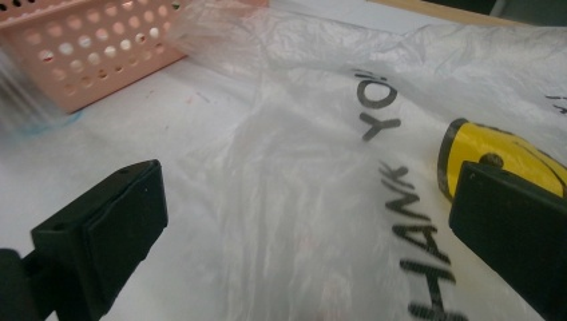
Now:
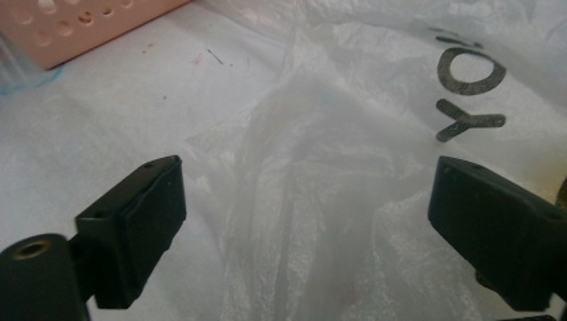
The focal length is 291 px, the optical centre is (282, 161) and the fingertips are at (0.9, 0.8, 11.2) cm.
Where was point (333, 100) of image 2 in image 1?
[291, 120]
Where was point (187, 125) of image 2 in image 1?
[186, 144]
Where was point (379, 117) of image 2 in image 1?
[322, 128]
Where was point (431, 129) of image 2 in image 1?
[358, 133]
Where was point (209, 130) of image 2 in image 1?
[203, 146]
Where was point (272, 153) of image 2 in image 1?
[250, 156]
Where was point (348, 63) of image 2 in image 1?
[300, 94]
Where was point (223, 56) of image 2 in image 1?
[209, 97]
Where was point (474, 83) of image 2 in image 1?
[379, 101]
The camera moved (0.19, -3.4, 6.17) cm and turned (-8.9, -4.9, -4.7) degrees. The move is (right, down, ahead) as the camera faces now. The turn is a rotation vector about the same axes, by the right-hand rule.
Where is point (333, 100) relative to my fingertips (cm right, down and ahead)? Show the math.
In image 1: (291, 120)
Lens distortion: small
Without the rotation = (291, 120) rotated by (8.9, 4.9, 4.7) degrees = (322, 74)
Shift in y = 74 − 100 = -26 px
Pixels from centre = 74 − 161 = -87 px
Depth = (focal length × move down − pixels from centre × move ahead) / shift = (291 × (-3.4) − (-87) × 6.17) / (-26) = (-989.4 − (-536.79)) / (-26) = -452.61 / (-26) = 17.4 cm
Right of the camera = (x − centre x) × depth / focal length = (333 − 282) × 17.4 / 291 = 3.0 cm
Down from the camera = (y − centre y) × depth / focal length = (100 − 161) × 17.4 / 291 = -3.6 cm
From the fingertips = (right, down, depth) − fingertips = (3.0, -3.6, 17.4) − (0.9, 0.8, 11.2) = (2.1, -4.4, 6.2) cm
Between the fingers? no
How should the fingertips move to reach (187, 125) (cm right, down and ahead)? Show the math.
In image 1: (186, 144)
Lens distortion: small
Without the rotation = (186, 144) rotated by (8.9, 4.9, 4.7) degrees = (215, 92)
Shift in y = 92 − 125 = -33 px
Pixels from centre = 92 − 161 = -69 px
Depth = (focal length × move down − pixels from centre × move ahead) / shift = (291 × (-3.4) − (-69) × 6.17) / (-33) = (-989.4 − (-425.73)) / (-33) = -563.67 / (-33) = 17.1 cm
Right of the camera = (x − centre x) × depth / focal length = (187 − 282) × 17.1 / 291 = -5.6 cm
Down from the camera = (y − centre y) × depth / focal length = (125 − 161) × 17.1 / 291 = -2.1 cm
From the fingertips = (right, down, depth) − fingertips = (-5.6, -2.1, 17.1) − (0.9, 0.8, 11.2) = (-6.5, -2.9, 5.9) cm
Between the fingers? no
